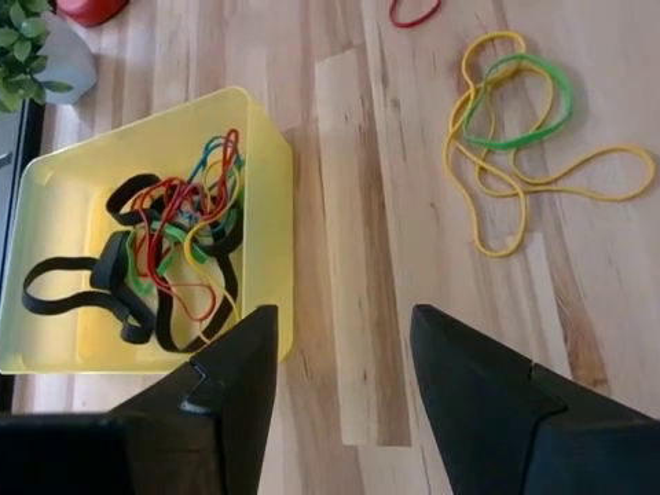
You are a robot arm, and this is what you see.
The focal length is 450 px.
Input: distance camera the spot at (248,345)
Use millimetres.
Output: About 80mm from the camera.
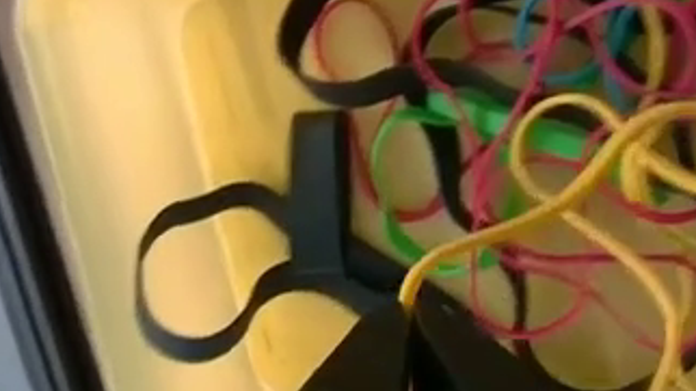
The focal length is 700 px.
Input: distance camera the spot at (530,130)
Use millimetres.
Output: About 197mm from the camera.
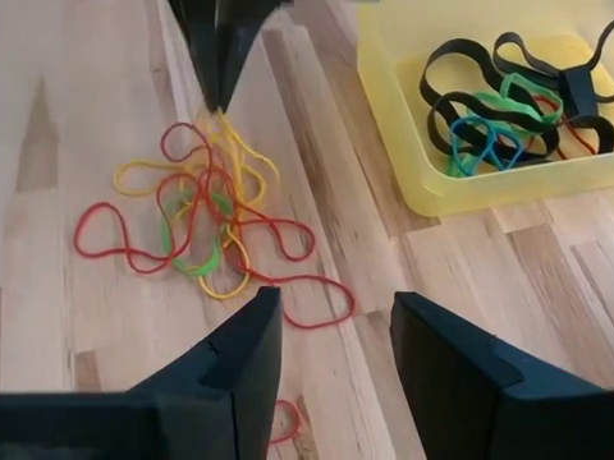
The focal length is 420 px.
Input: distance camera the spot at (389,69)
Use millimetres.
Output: About 287mm from the camera.
